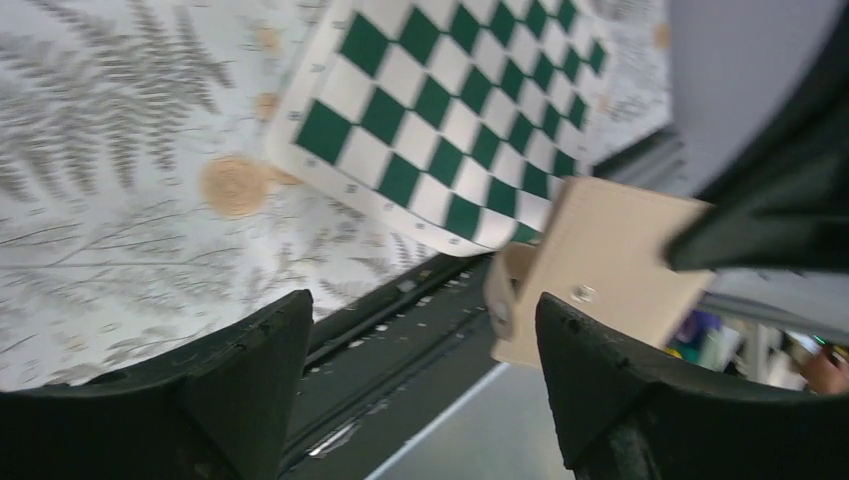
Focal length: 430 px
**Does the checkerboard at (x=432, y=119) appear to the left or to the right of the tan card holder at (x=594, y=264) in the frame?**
left

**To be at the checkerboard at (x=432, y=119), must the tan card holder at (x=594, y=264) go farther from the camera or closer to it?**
farther

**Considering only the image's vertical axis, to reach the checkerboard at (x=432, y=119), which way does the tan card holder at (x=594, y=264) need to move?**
up

